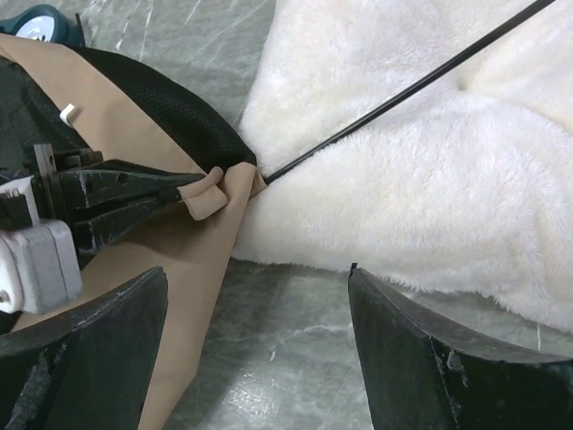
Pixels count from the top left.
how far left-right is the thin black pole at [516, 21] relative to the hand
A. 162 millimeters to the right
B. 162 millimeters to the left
A. 162 millimeters to the right
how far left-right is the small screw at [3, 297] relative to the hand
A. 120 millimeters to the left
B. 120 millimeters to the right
A. 120 millimeters to the left
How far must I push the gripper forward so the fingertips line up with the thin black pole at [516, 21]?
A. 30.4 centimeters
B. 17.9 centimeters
B. 17.9 centimeters
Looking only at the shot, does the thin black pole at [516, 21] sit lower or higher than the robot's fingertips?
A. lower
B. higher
B. higher
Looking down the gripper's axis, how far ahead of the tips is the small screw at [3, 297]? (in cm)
0.6 centimeters
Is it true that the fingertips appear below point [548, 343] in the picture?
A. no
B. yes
A. no
